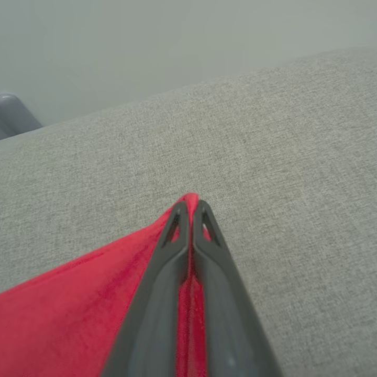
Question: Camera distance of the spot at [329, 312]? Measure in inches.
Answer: 4.9 inches

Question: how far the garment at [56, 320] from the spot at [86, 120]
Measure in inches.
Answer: 6.0 inches

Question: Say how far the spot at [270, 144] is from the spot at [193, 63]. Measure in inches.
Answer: 15.5 inches

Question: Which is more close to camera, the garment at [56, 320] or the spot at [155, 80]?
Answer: the garment at [56, 320]

